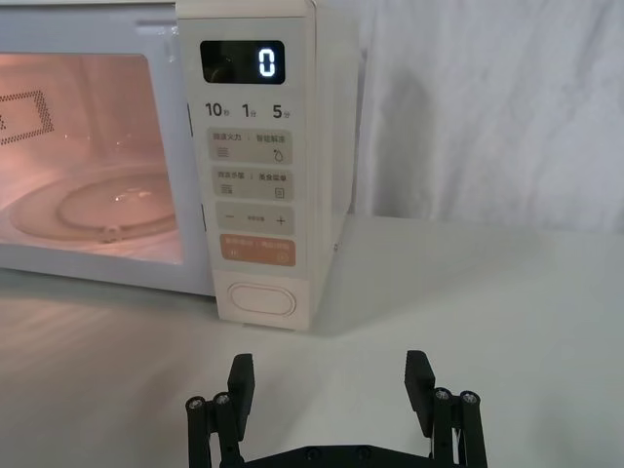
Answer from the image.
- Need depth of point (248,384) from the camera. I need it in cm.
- 15.9 cm.
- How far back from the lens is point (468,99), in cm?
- 53.5 cm.
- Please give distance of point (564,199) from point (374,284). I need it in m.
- 0.363 m.
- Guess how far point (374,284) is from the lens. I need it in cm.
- 40.9 cm.
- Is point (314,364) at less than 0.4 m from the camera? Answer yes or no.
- Yes.
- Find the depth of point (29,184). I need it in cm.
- 50.1 cm.
